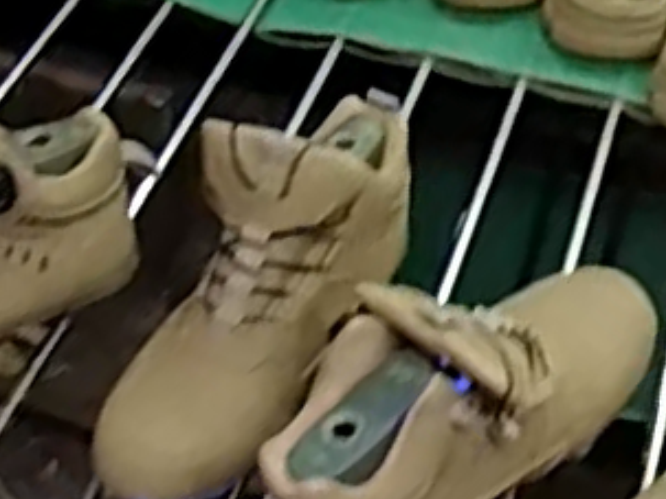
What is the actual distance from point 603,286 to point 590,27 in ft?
0.916

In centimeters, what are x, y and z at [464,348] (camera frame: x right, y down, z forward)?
(5.9, 4.4, 56.1)

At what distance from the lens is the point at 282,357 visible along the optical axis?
25.84 inches

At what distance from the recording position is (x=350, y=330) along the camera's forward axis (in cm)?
59.2

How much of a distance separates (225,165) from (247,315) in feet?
0.263

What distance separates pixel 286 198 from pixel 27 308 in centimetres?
17.5

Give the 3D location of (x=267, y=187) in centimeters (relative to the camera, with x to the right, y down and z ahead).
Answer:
(-3.4, -3.2, 63.4)

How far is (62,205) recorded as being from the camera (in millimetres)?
685

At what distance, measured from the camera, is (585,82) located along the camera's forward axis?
898 millimetres

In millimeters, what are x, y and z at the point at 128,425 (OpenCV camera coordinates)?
(-107, 92, 640)

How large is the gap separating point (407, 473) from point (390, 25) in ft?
1.487

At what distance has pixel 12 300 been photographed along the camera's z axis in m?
0.692

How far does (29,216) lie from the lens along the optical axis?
0.674 metres

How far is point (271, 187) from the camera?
2.080 ft

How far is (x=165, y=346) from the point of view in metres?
0.672

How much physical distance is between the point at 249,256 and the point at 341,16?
350 millimetres

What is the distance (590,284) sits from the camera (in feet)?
2.327

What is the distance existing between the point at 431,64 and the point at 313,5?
11.2 cm
